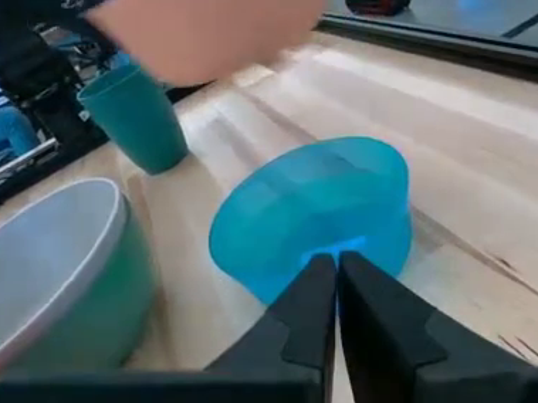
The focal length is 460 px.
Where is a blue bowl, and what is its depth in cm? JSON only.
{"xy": [322, 202], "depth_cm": 31.2}
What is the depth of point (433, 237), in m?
0.256
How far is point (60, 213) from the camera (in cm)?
33.9
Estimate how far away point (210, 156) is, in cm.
45.4
